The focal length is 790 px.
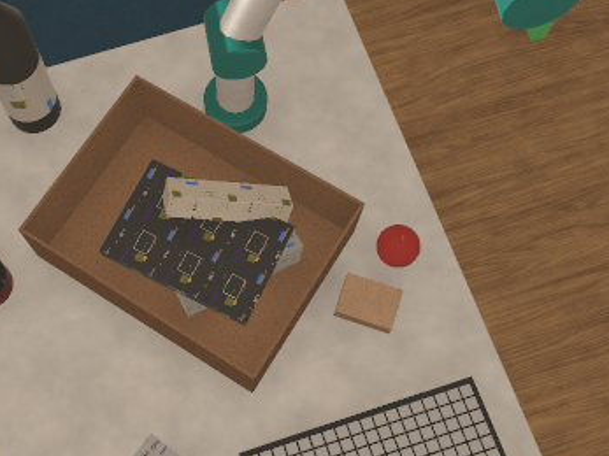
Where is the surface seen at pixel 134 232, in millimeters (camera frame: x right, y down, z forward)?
(-244, 6, 1121)

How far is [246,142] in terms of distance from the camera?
1.18m

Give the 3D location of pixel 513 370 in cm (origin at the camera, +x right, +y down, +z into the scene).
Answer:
(53.2, 36.8, 211.0)

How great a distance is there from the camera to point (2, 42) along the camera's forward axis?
1.06 meters

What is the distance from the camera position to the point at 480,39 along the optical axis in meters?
2.46

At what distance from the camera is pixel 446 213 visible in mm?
2250

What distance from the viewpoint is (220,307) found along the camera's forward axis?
43.28 inches

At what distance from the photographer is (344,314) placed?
119.3cm

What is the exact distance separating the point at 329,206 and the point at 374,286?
5.48 inches

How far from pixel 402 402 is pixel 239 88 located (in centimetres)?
52.7

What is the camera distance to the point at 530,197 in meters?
2.29

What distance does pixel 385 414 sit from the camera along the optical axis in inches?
45.58

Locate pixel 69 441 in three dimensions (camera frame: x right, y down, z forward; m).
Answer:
(-0.341, 0.311, 1.119)

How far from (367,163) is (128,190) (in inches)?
15.30

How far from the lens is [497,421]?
1.18m
